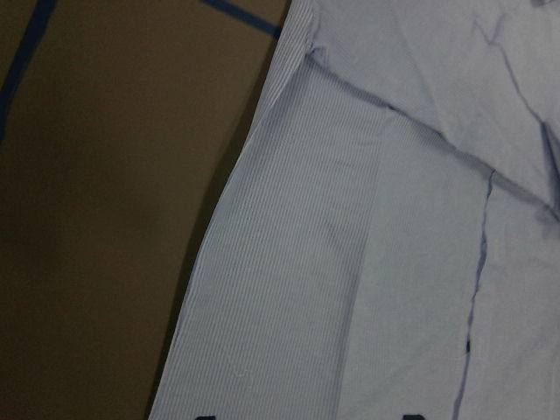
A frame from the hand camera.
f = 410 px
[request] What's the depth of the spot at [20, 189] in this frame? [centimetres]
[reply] 23.7 cm
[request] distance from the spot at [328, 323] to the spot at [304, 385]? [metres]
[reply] 0.048 m
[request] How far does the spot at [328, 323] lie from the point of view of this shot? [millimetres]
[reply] 312 mm
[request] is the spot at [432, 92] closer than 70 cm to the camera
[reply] Yes
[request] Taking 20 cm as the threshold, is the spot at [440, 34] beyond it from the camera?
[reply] Yes
